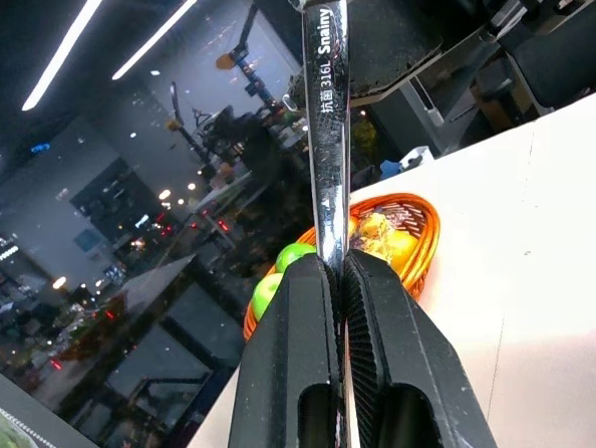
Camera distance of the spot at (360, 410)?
6.8 centimeters.
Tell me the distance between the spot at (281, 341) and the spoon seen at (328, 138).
6.1 centimeters.
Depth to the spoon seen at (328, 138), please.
10.8 centimeters.
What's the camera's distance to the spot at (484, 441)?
5.4 centimeters.
